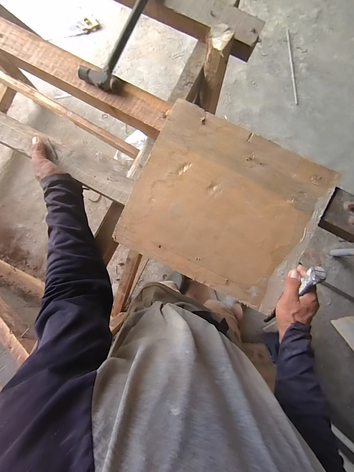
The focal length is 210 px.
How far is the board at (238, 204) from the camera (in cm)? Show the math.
Opposite edges: (143, 167), (306, 244)
True span ≈ 37.5 cm
Span in the image = √((306 − 143)² + (244 − 167)²) = 180 px
Depth = focal length × true span / span in the image = 210 × 37.5 / 180 = 43.8 cm
